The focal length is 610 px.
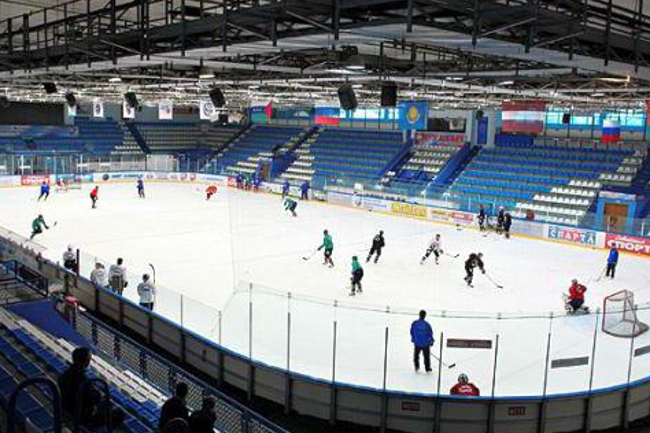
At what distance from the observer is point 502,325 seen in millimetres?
11183

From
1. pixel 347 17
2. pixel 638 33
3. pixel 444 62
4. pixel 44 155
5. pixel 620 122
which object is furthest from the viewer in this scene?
pixel 44 155

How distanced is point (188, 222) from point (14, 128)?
102 ft

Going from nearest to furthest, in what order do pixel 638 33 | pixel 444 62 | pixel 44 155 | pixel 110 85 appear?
pixel 638 33 → pixel 444 62 → pixel 110 85 → pixel 44 155

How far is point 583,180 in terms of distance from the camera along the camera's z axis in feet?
108

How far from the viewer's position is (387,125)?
49.3 meters

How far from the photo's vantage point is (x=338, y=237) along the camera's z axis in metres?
26.9

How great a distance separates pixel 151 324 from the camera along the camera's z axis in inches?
555

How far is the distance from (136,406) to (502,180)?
30002 millimetres

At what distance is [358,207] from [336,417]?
26.5m

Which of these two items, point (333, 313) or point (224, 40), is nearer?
point (224, 40)

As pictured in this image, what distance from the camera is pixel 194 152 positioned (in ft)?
197

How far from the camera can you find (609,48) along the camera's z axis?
1020 cm

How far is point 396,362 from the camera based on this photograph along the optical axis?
1183 cm

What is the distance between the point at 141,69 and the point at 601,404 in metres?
15.1

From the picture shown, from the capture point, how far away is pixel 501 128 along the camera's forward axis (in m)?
40.6

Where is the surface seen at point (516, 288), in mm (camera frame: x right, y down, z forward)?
(5901, 2215, 18948)

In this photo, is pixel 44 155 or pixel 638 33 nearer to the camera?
pixel 638 33

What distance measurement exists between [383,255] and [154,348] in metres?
11.4

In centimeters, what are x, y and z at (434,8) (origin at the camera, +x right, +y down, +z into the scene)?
(133, -253, 740)

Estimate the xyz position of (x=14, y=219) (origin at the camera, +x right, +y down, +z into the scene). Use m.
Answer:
(-14.39, 0.15, 28.40)

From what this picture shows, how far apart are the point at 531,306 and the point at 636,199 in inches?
639

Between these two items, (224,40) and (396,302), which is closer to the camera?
(224,40)
